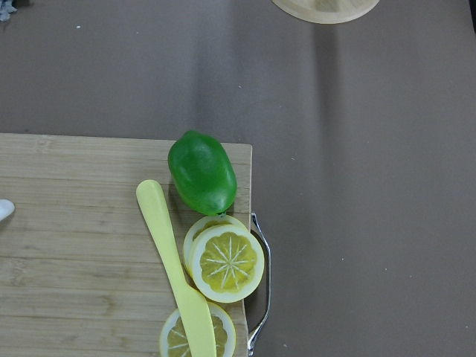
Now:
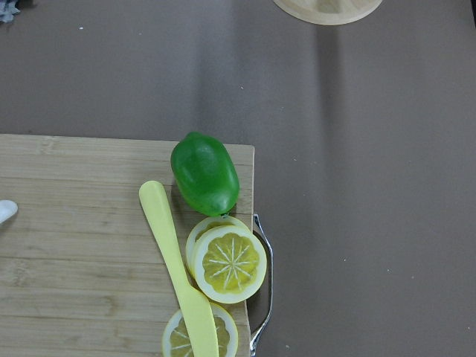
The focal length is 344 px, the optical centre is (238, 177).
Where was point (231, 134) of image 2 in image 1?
[229, 133]
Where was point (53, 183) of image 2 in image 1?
[50, 182]
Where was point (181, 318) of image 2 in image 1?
[179, 318]
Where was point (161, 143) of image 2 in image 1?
[158, 142]
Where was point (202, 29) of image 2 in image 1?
[200, 28]
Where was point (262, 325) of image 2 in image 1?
[260, 324]
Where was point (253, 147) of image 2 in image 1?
[251, 146]
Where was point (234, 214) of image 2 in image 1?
[232, 213]
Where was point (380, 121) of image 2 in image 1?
[378, 120]
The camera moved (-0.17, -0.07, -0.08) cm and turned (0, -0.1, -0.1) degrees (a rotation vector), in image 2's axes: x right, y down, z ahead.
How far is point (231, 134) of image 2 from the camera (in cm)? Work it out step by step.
Match in image 1: (229, 133)
Lens distortion: small
With the camera's turn undone = (229, 133) rotated by (0, 0.1, 0.1) degrees = (230, 133)
Parallax in x = 230 - 231 = -1 px, too small to triangulate
Depth by eye ≈ 33.5 cm
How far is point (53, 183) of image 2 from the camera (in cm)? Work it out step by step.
Match in image 1: (50, 182)
Lens distortion: small
With the camera's turn undone = (50, 182) rotated by (0, 0.1, 0.1) degrees = (51, 182)
Parallax in x = 51 - 53 = -2 px, too small to triangulate
Depth by eye ≈ 30.1 cm
